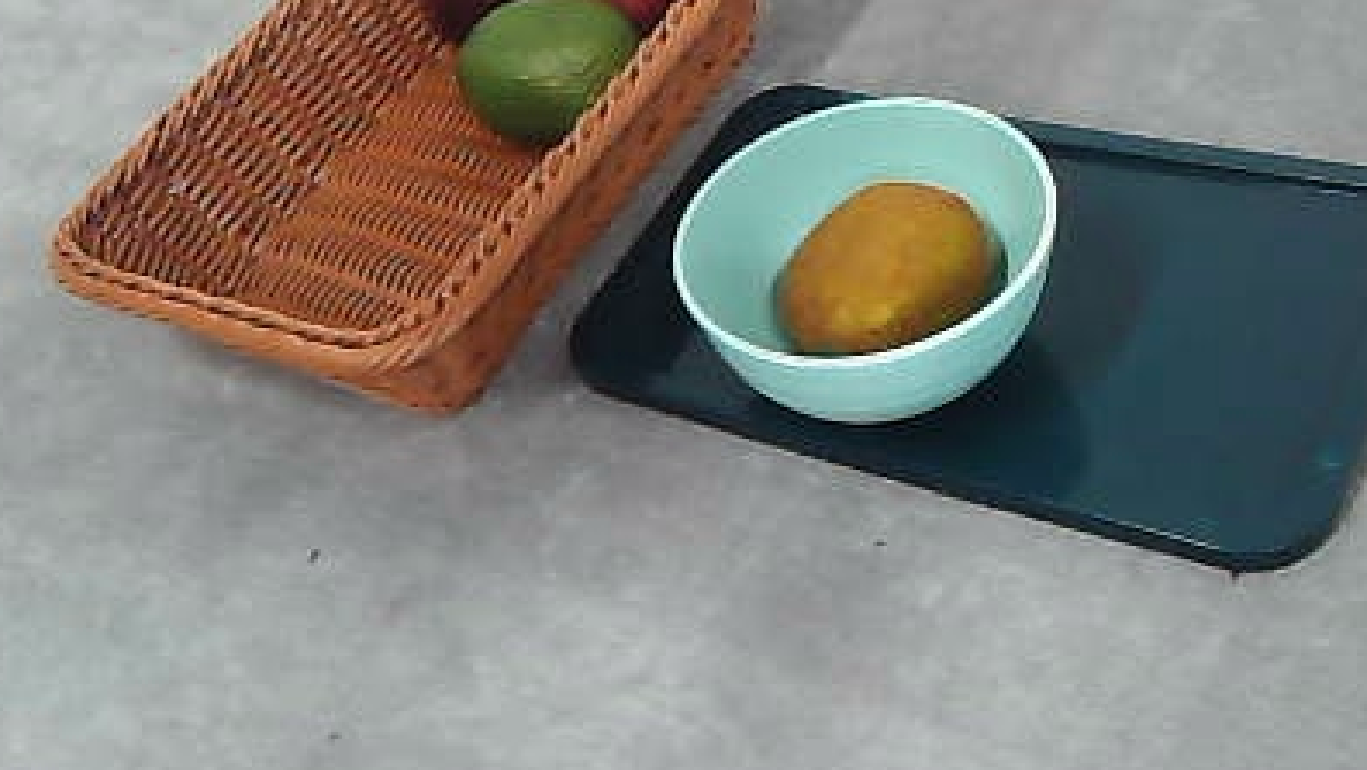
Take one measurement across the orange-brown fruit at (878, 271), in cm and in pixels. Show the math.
Real size ~ 7.1 cm
Edge pixels: (782, 319), (983, 219)
Size in the image = sqrt((983 - 782)**2 + (319 - 219)**2) = 225 px
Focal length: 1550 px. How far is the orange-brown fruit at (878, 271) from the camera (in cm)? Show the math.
Distance from the camera = focal length * real size / size in the image = 1550 * 7.1 / 225 = 48.9 cm
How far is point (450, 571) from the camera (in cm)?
51.9
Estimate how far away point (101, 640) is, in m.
0.540
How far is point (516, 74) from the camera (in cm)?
59.5
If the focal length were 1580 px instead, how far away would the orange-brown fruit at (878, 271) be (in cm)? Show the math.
Distance from the camera = focal length * real size / size in the image = 1580 * 7.1 / 225 = 49.9 cm
